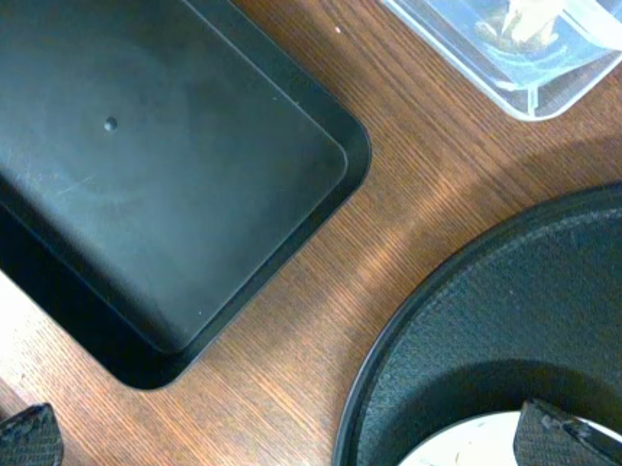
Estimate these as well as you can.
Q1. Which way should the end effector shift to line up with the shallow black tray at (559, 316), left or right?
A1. right

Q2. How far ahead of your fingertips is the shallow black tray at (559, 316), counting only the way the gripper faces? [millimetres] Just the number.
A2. 160

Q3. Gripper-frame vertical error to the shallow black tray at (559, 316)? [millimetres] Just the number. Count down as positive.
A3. 77

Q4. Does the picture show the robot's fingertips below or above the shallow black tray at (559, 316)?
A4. below

